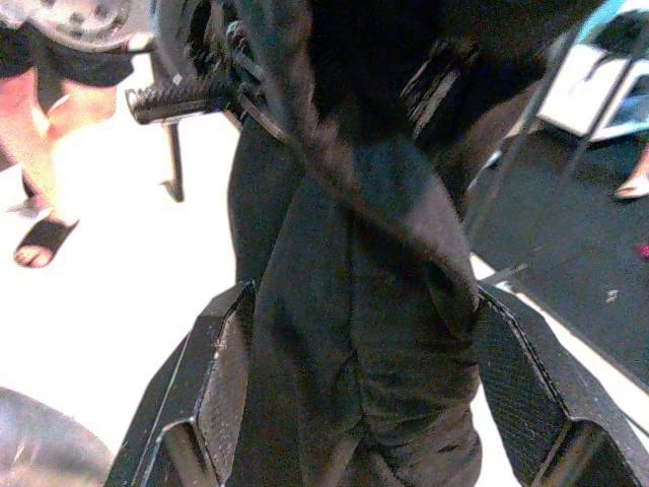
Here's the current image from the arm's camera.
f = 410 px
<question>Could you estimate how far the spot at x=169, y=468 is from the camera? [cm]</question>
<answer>That's 6.6 cm.</answer>
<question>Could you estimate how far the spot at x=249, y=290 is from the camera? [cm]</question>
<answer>That's 10.2 cm.</answer>
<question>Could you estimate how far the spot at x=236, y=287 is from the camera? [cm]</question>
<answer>That's 10.2 cm.</answer>
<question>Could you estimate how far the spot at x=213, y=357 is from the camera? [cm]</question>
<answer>That's 7.7 cm.</answer>
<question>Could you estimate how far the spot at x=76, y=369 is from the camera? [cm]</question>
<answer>That's 87.3 cm.</answer>
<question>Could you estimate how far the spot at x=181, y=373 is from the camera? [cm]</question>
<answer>That's 7.4 cm.</answer>
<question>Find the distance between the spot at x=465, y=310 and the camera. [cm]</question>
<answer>9.8 cm or so.</answer>
